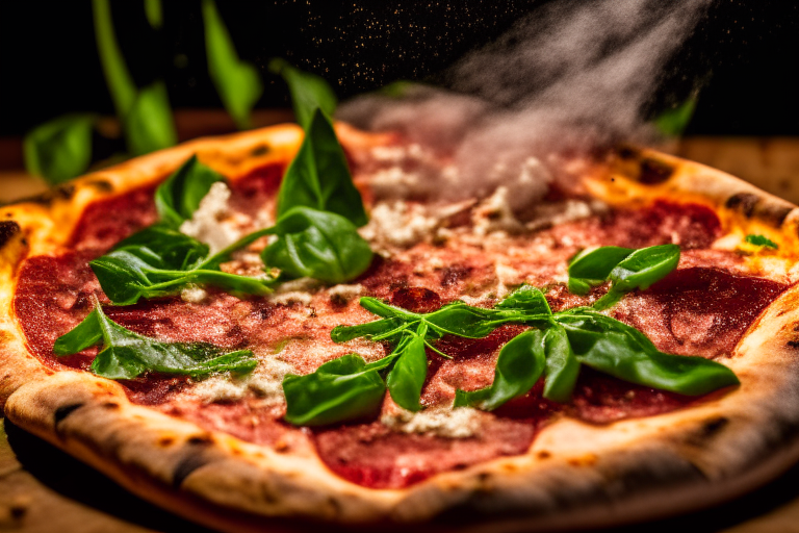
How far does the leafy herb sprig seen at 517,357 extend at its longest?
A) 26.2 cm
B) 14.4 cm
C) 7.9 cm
B)

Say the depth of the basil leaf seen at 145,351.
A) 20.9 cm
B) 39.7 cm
B)

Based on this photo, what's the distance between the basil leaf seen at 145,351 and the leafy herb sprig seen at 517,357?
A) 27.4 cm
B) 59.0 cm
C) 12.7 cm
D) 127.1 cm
C)

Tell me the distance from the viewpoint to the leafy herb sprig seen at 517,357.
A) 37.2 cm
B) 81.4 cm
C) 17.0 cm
A)

